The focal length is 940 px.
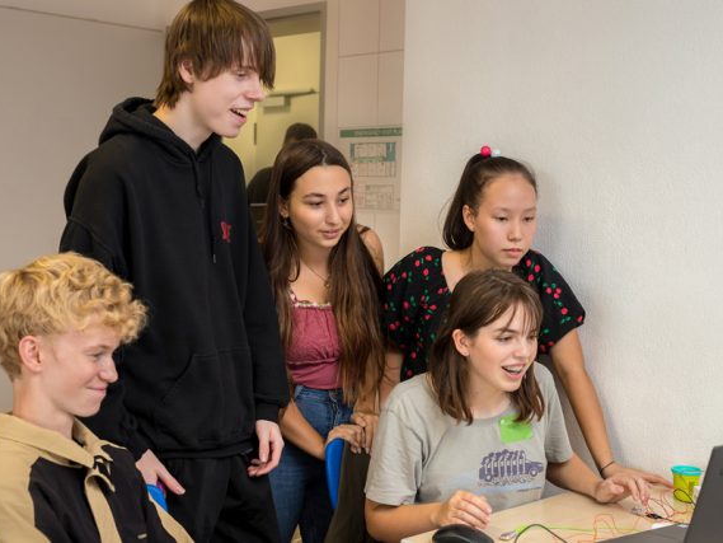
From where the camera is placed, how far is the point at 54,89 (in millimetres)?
4083

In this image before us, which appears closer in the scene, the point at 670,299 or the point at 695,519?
the point at 695,519

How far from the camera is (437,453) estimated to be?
2.07 meters

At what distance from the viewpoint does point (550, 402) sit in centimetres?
222

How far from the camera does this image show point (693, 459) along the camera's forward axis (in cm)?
227

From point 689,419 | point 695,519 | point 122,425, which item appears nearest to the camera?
point 695,519

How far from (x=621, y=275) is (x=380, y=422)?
776 millimetres

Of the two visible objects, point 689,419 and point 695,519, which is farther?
point 689,419

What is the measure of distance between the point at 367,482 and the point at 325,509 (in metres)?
0.48

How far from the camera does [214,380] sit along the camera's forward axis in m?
1.95

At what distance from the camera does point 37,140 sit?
4.06 m

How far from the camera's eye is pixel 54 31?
13.3 feet

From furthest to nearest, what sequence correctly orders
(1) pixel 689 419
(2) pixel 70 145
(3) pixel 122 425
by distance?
(2) pixel 70 145 → (1) pixel 689 419 → (3) pixel 122 425

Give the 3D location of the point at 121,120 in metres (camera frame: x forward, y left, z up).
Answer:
(1.94, 0.49, 0.31)

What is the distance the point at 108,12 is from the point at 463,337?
2974 millimetres

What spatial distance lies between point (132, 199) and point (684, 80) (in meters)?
1.32

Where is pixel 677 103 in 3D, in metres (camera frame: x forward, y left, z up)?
(2.26, -0.76, 0.40)

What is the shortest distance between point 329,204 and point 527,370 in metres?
0.66

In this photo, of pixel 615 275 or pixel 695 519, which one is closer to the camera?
pixel 695 519

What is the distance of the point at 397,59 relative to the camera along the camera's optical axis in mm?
3771

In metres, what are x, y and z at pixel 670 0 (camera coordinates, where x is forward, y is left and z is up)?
(2.27, -0.75, 0.65)

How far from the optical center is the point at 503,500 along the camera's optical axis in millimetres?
2106

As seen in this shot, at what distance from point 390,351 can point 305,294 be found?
0.95 feet
